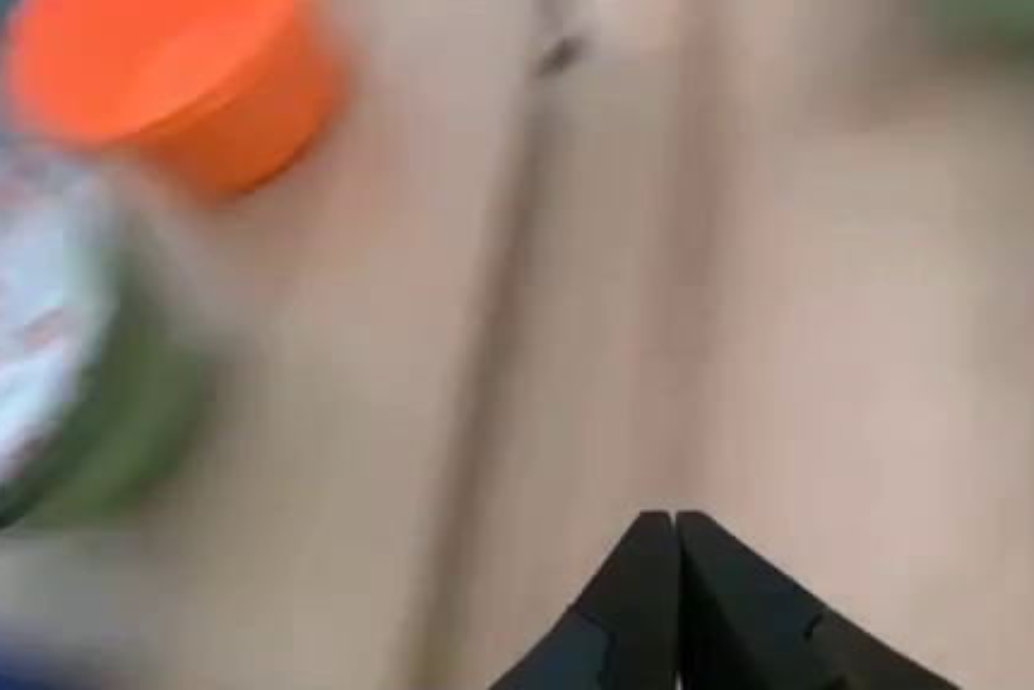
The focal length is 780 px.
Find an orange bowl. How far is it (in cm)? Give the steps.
Location: (164, 70)
Opposite edges: (1, 87), (342, 87)
Apparent span = 342 - 1 = 341 px
True span ≈ 12.6 cm
Depth = focal length * true span / apparent span = 780 * 12.6 / 341 = 28.8 cm
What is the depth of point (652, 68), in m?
0.342
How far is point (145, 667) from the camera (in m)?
0.246
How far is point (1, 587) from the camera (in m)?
0.268
